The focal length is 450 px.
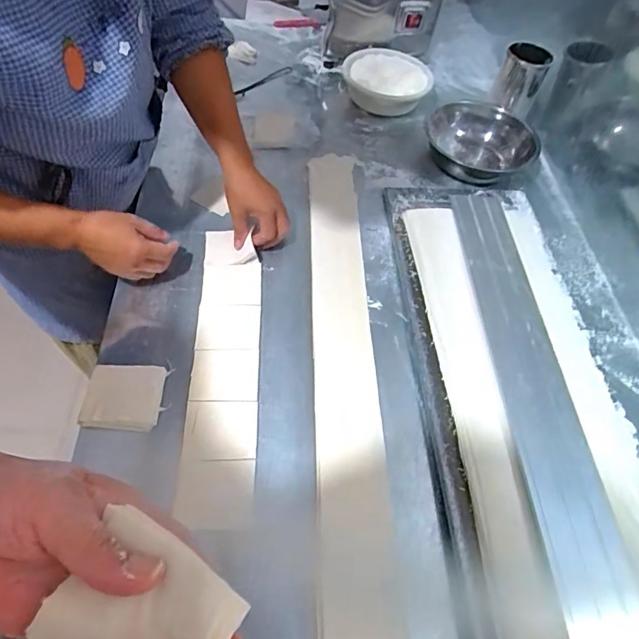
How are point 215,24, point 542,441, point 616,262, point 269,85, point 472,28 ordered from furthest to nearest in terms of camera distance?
point 472,28
point 269,85
point 616,262
point 215,24
point 542,441

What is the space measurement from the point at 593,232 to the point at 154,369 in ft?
2.709

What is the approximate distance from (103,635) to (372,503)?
349 mm

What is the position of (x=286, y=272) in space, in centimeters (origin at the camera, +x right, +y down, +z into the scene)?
(-5.3, -7.6, 73.3)

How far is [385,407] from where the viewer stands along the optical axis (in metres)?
0.616

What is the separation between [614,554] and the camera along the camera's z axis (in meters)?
0.492

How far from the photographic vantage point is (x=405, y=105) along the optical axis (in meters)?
1.006

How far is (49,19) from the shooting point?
443 millimetres

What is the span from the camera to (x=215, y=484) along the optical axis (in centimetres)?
53.4

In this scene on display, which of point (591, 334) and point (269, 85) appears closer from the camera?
point (591, 334)

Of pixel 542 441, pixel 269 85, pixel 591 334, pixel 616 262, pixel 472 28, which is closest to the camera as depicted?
pixel 542 441

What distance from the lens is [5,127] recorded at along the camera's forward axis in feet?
1.604

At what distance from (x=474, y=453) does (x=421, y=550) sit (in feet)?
0.423

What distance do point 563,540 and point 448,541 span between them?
0.415 feet

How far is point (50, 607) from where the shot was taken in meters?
0.229

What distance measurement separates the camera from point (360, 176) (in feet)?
2.941

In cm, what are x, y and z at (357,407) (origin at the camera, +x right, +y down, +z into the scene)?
(4.9, 11.4, 58.6)

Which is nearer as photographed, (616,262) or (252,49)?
(616,262)

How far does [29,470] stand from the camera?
0.808ft

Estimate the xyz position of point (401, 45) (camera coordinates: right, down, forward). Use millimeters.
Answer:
(211, -710, 1174)

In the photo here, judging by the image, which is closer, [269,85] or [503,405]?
[503,405]

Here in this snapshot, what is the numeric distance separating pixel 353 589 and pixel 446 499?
0.145 m

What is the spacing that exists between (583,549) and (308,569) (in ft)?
0.998
